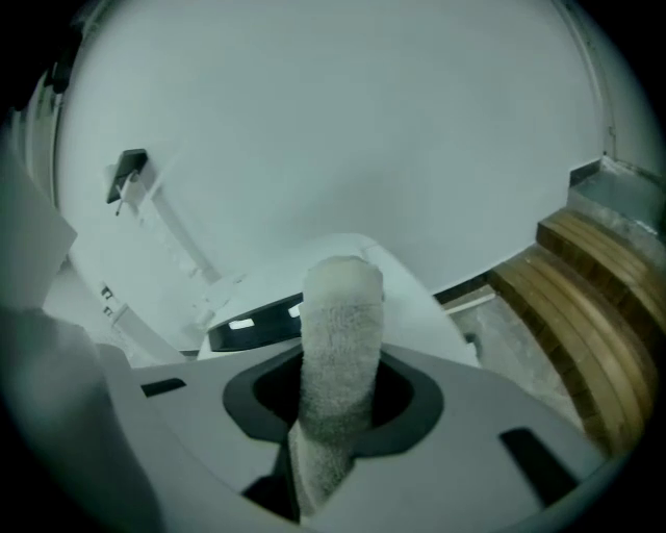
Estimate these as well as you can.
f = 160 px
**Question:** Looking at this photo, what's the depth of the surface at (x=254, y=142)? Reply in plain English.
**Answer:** Maybe 30.1 cm.

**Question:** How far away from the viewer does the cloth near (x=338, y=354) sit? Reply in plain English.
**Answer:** About 7.2 cm from the camera.

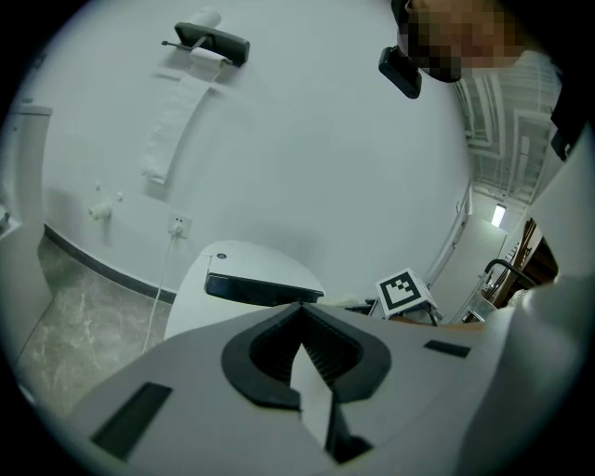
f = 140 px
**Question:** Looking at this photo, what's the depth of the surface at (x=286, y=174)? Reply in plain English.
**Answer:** Maybe 47.1 cm.

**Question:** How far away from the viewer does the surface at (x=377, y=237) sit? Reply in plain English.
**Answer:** About 77.3 cm from the camera.

